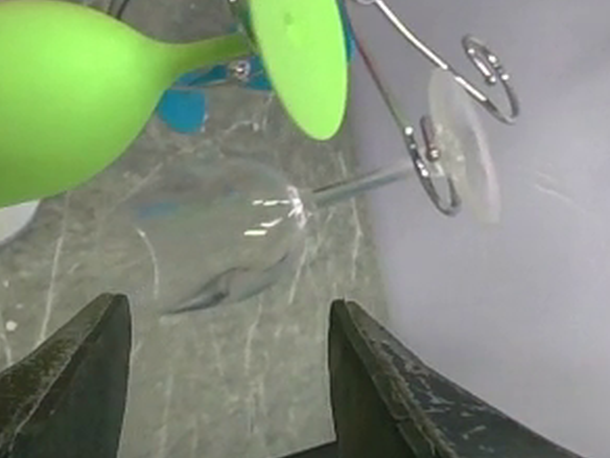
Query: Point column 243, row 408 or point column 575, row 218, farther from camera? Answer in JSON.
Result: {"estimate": "point column 575, row 218"}
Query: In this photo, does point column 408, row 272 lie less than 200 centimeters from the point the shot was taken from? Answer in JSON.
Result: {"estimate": true}
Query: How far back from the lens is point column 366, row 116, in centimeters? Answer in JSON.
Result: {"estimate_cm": 101.5}
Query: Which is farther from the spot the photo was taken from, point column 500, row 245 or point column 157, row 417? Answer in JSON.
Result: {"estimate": "point column 500, row 245"}
